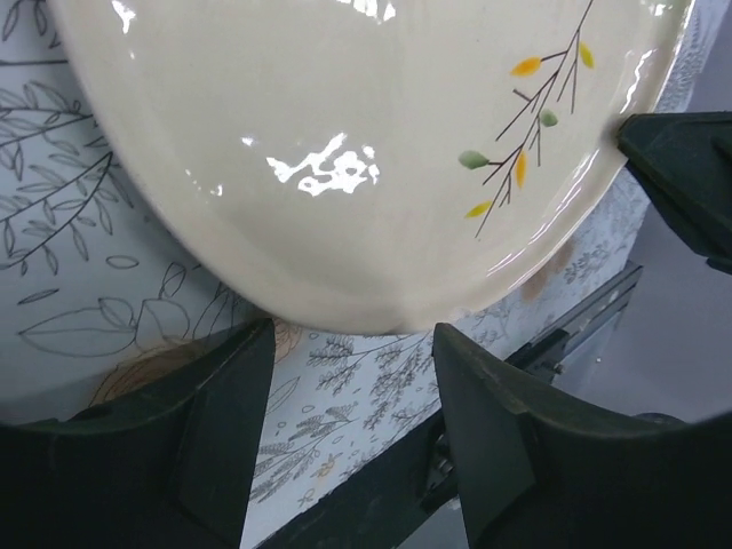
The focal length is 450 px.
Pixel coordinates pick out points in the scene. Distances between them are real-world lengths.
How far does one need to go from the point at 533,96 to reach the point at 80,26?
0.14 meters

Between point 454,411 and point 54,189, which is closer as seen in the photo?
point 54,189

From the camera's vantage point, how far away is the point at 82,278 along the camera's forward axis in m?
0.10

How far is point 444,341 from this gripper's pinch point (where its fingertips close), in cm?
3.2

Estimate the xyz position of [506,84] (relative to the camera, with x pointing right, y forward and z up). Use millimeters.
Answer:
(48, 145, 63)

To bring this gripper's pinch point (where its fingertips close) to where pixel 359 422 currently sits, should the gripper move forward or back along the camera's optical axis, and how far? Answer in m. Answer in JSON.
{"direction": "forward", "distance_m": 0.073}

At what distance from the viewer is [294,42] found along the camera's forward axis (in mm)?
103

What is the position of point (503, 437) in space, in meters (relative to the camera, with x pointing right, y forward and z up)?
(0.026, 0.080, -0.028)

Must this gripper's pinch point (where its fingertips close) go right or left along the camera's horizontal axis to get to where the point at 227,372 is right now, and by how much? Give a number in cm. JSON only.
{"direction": "left", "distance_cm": 2.7}

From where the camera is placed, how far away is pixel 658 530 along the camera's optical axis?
4.5 cm

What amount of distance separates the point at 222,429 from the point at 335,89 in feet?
0.28

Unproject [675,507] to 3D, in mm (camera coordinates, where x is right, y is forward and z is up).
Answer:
(30, 42, -22)

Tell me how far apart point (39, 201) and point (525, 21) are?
0.468ft

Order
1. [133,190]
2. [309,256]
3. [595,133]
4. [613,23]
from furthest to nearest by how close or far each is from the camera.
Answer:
[595,133] > [613,23] > [309,256] > [133,190]

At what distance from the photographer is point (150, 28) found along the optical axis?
0.09 m

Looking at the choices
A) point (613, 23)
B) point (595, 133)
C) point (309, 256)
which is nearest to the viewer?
point (309, 256)

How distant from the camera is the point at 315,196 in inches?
4.84

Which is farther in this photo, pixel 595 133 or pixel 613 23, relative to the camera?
pixel 595 133

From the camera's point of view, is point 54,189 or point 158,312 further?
point 158,312

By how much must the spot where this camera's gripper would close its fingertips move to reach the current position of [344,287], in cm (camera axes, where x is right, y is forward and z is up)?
(-0.3, -0.7, 1.5)

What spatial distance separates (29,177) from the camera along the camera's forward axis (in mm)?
90

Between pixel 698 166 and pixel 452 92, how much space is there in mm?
119

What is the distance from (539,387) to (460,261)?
0.275 feet

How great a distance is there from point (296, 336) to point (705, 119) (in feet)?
0.59

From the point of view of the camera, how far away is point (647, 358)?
0.56 m

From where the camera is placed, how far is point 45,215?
3.72 inches

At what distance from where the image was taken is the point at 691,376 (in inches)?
20.75
